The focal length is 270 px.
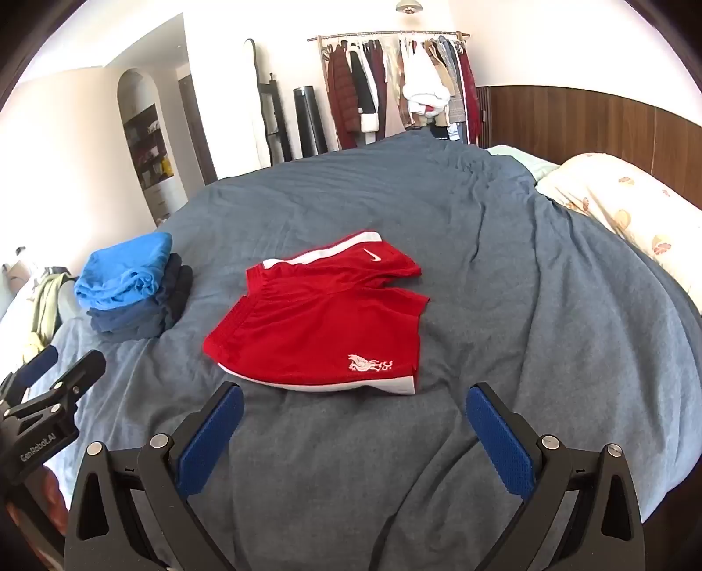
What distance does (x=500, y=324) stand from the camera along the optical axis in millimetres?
302

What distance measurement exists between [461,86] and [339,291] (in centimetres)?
163.4

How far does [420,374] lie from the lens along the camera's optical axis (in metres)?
0.277

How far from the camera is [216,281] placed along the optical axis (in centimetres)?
50.6

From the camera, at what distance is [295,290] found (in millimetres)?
421

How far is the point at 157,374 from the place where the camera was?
303mm

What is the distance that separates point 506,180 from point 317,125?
1.441 m

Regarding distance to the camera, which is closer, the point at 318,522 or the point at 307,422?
the point at 318,522

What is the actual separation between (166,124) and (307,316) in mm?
3669

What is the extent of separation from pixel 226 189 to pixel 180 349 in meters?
1.125

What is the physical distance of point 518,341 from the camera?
10.91 inches

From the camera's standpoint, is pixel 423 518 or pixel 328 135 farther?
pixel 328 135

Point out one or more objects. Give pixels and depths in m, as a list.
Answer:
- shorts [131,290]: 0.364 m

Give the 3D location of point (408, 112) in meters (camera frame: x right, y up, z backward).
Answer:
(0.312, 1.113, -1.293)

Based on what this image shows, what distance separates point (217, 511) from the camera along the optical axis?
0.165 metres

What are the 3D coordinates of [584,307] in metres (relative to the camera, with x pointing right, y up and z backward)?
(0.318, -0.009, -0.277)

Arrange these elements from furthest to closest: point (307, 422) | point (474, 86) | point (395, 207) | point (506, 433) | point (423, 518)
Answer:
point (474, 86) > point (395, 207) > point (307, 422) > point (423, 518) > point (506, 433)

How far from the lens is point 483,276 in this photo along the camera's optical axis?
1.316ft
